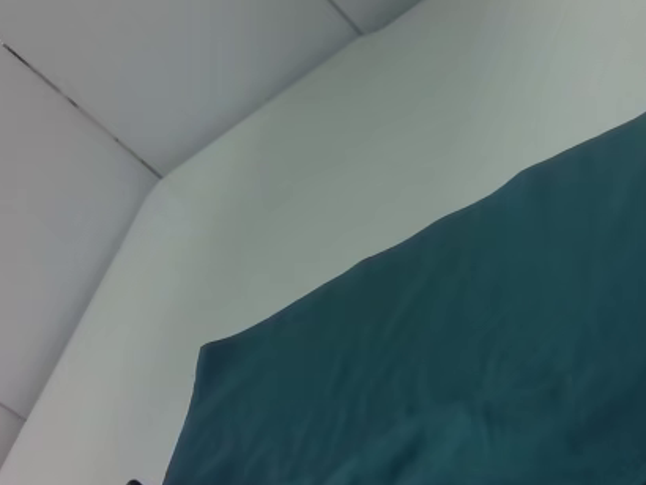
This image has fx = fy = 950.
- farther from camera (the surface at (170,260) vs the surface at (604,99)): surface at (170,260)
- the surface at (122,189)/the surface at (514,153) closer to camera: surface at (514,153)
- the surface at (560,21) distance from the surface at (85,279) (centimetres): 68.2
